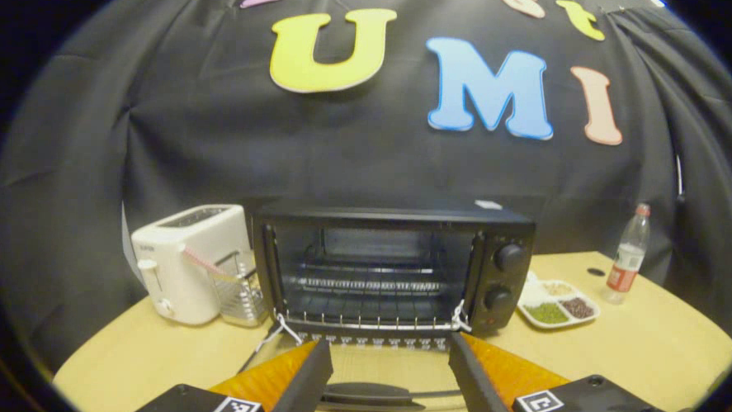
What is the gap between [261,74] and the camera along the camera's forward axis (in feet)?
1.88

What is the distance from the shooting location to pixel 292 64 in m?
0.57

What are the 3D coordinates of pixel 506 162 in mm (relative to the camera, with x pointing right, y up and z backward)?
(354, 133, -598)

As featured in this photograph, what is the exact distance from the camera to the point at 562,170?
0.58 meters

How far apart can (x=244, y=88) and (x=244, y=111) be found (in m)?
0.08

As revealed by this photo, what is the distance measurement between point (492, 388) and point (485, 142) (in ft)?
2.10

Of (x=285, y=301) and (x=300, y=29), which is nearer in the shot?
(x=285, y=301)

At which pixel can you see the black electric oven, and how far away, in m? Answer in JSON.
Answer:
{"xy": [394, 268], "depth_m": 0.501}

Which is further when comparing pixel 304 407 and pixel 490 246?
pixel 490 246

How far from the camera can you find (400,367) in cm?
27.7

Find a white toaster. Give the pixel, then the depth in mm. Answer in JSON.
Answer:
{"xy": [191, 260], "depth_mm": 318}

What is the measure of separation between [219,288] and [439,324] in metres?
0.34

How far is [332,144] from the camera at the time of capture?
2.007 ft

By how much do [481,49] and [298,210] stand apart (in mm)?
681

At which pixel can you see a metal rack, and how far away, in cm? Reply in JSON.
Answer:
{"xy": [241, 293], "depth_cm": 35.2}

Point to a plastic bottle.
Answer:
[627, 256]

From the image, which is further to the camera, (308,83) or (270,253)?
(308,83)

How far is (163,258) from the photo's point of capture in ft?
0.97

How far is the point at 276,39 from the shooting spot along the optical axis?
0.57 metres

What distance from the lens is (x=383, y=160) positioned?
619mm

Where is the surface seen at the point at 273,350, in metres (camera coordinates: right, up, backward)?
(-0.130, -0.219, -0.293)
